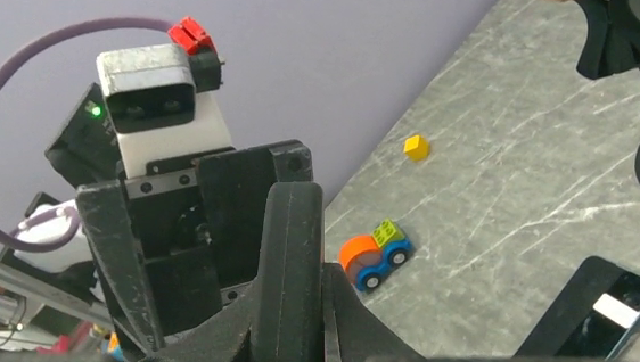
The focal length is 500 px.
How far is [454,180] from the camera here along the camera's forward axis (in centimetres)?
65.8

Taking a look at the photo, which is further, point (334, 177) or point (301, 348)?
point (334, 177)

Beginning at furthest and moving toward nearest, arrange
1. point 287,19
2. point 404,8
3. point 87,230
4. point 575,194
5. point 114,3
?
point 404,8 → point 287,19 → point 114,3 → point 575,194 → point 87,230

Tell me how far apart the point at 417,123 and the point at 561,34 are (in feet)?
0.768

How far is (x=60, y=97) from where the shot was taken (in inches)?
26.83

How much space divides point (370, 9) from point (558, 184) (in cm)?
41.6

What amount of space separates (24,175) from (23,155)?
1.20 inches

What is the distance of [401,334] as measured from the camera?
1.902ft

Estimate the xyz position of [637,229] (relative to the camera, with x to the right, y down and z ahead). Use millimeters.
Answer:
(294, 45, 450)

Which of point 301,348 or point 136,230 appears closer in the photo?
point 301,348

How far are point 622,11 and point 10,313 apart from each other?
98.9 centimetres

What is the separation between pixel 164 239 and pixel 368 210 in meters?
0.540

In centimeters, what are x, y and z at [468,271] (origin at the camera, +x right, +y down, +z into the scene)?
(17.0, 10.4, 56.0)

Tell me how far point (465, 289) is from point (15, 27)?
25.32 inches

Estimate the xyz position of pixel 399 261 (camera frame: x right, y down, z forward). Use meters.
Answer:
(0.103, 0.105, 0.639)

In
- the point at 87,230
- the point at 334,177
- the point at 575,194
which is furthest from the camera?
the point at 334,177

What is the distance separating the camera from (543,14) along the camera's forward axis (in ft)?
2.349

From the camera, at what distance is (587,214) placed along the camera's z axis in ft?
1.622

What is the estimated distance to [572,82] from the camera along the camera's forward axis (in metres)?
0.606

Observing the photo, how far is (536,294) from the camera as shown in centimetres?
48.4

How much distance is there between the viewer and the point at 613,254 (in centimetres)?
45.3

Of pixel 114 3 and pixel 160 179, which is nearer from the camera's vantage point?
pixel 160 179

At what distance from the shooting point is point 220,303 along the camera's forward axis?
231 mm
